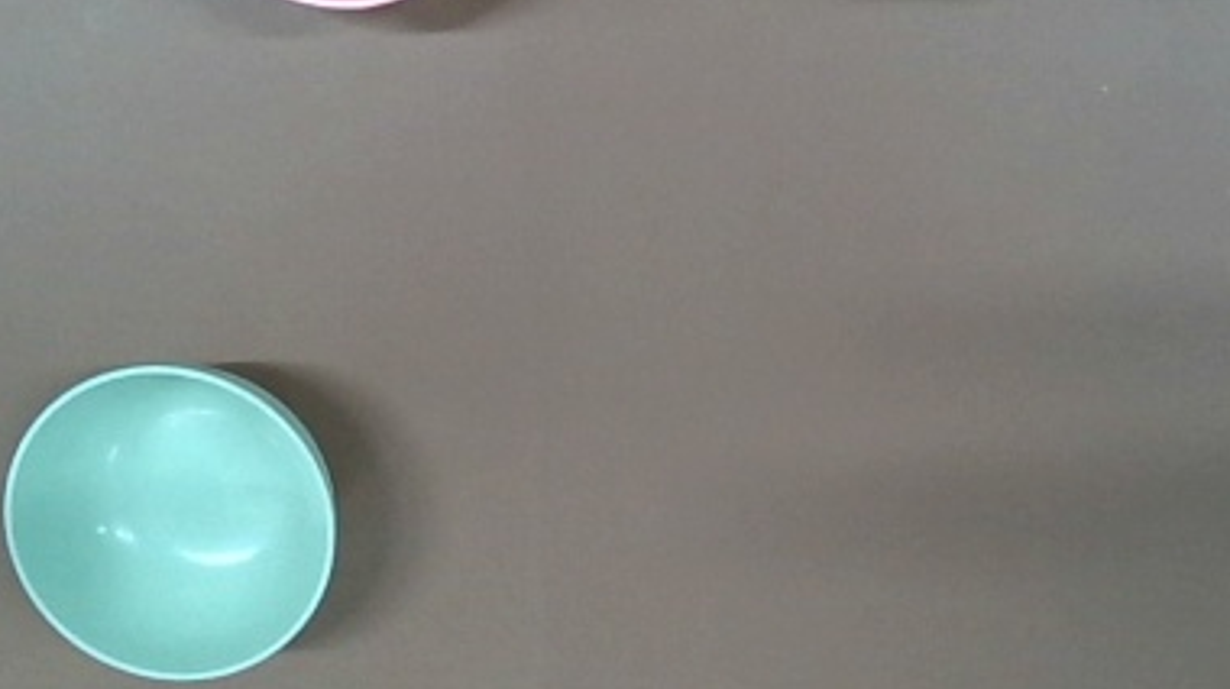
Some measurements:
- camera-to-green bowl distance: 55.4 cm.
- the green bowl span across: 13.3 cm.
